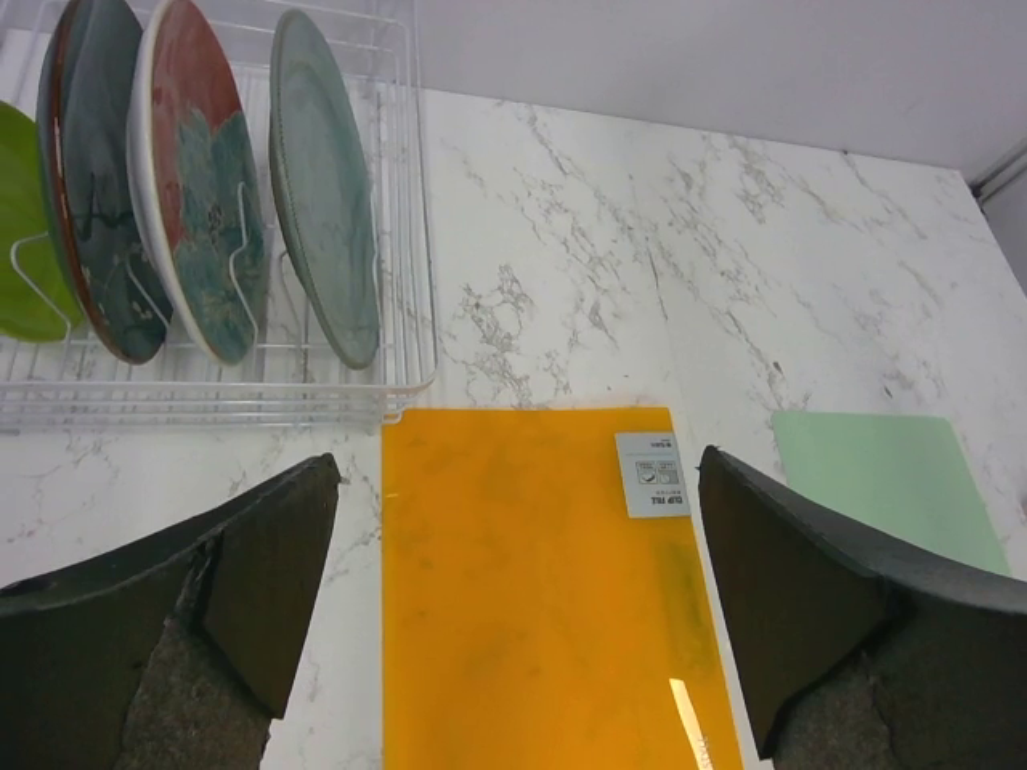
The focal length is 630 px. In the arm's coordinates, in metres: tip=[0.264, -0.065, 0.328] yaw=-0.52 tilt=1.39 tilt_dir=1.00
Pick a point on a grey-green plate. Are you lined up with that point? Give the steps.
Grey-green plate: at (318, 172)
Going straight down, the gripper lands at: (399, 636)
Gap right in the picture ≈ -0.084 m
Gap up in the picture ≈ 0.246 m
Picture right, in the arm's axes = (cos(yaw), sin(yaw)) = (cos(-0.52), sin(-0.52)) = (0.868, -0.497)
Picture up, in the arm's axes = (-sin(yaw), cos(yaw)) = (0.497, 0.868)
Move = gap right × picture right + gap up × picture up = -0.084 × (0.868, -0.497) + 0.246 × (0.497, 0.868) = (0.049, 0.255) m
Target = tip + move = (0.264, -0.065) + (0.049, 0.255) = (0.313, 0.190) m
Distance to move = √(0.049² + 0.255²) = 0.260 m
Lined up (within 0.02 m)? 0.260 ≥ 0.02, so no
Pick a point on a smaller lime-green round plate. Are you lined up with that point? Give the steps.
Smaller lime-green round plate: at (26, 320)
Going straight down, the gripper lands at: (399, 636)
Gap right in the picture ≈ -0.250 m
Gap up in the picture ≈ 0.168 m
Picture right, in the arm's axes = (cos(yaw), sin(yaw)) = (cos(-0.52), sin(-0.52)) = (0.868, -0.497)
Picture up, in the arm's axes = (-sin(yaw), cos(yaw)) = (0.497, 0.868)
Move = gap right × picture right + gap up × picture up = -0.250 × (0.868, -0.497) + 0.168 × (0.497, 0.868) = (-0.134, 0.270) m
Target = tip + move = (0.264, -0.065) + (-0.134, 0.270) = (0.130, 0.205) m
Distance to move = √((-0.134)² + 0.270²) = 0.301 m
Lined up (within 0.02 m)? 0.301 ≥ 0.02, so no
